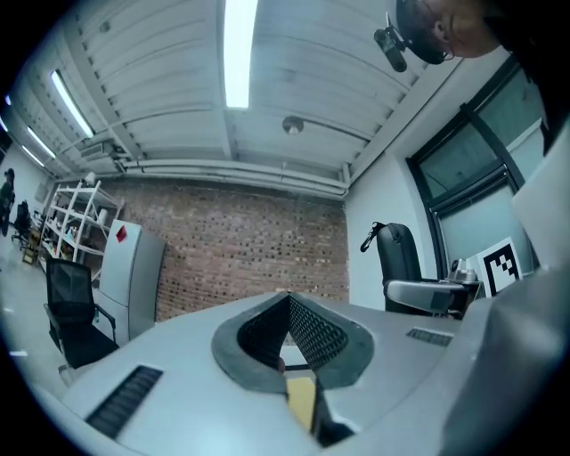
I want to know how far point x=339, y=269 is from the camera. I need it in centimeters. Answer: ~178.9 centimeters
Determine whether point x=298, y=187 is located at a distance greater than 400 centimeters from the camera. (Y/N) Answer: N
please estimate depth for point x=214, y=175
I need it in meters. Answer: ~1.726 meters
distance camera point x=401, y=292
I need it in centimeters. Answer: ~12.2 centimeters
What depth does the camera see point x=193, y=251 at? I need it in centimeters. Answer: ~150.4 centimeters
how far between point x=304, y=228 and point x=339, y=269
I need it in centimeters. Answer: ~78.1 centimeters
